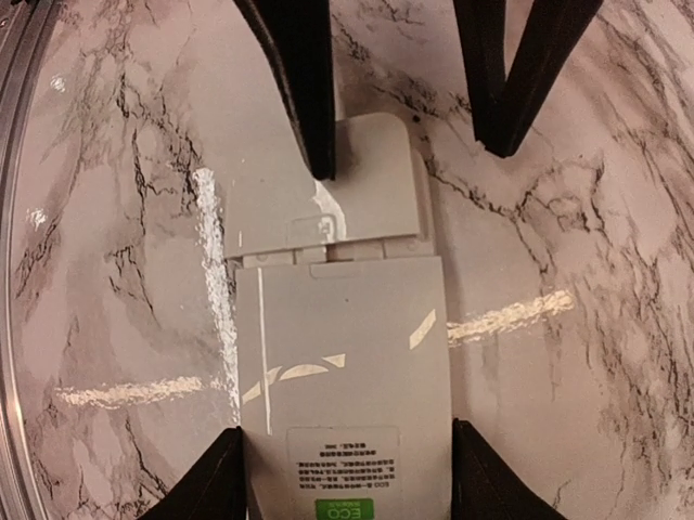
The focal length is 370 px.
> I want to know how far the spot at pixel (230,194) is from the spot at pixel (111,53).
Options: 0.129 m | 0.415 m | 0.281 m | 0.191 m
0.129 m
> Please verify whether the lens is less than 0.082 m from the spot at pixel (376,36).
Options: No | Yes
No
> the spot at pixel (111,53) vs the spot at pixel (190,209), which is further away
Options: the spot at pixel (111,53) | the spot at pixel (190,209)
the spot at pixel (111,53)
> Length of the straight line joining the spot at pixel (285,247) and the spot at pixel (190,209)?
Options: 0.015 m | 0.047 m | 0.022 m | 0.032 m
0.047 m
